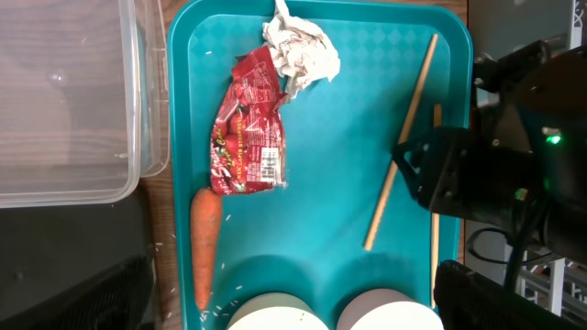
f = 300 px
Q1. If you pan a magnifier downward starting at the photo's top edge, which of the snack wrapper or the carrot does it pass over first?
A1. the snack wrapper

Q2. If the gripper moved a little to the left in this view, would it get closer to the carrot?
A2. yes

